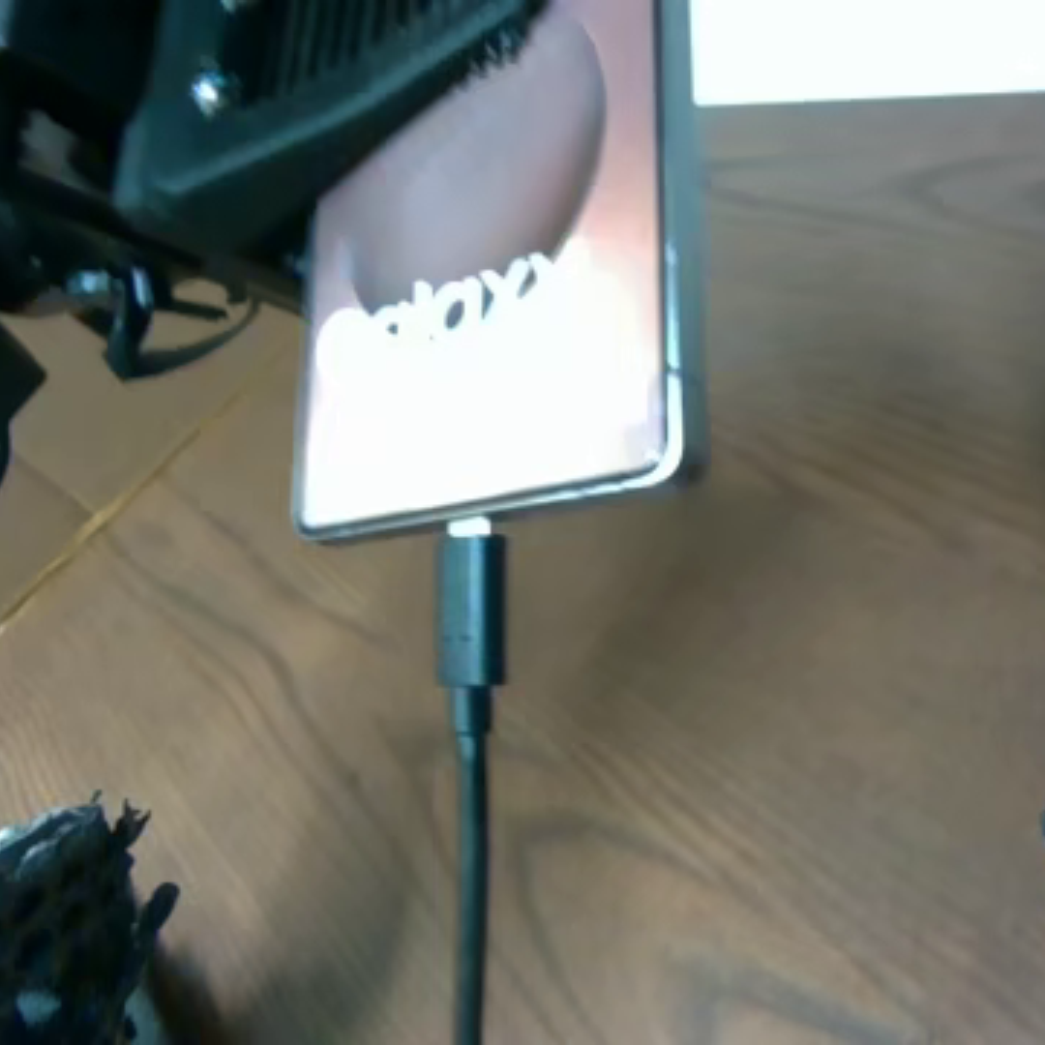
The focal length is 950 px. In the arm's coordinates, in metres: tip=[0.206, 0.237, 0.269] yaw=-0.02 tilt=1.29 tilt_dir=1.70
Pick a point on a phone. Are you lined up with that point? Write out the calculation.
Phone: at (503, 245)
Going straight down, the gripper lands: below the image
Gap right in the image ≈ 0.001 m
Gap up in the image ≈ 0.086 m
Image right, in the arm's axes = (cos(yaw), sin(yaw)) = (cos(-0.02), sin(-0.02)) = (1.000, -0.020)
Image up, in the arm's axes = (-sin(yaw), cos(yaw)) = (0.020, 1.000)
Move = gap right · image right + gap up · image up = 0.001 · (1.000, -0.020) + 0.086 · (0.020, 1.000) = (0.003, 0.086) m
Goal = tip + move = (0.206, 0.237) + (0.003, 0.086) = (0.209, 0.323) m
Length of the move = √(0.003² + 0.086²) = 0.086 m
Lined up (within 0.02 m)? 0.086 ≥ 0.02, so no
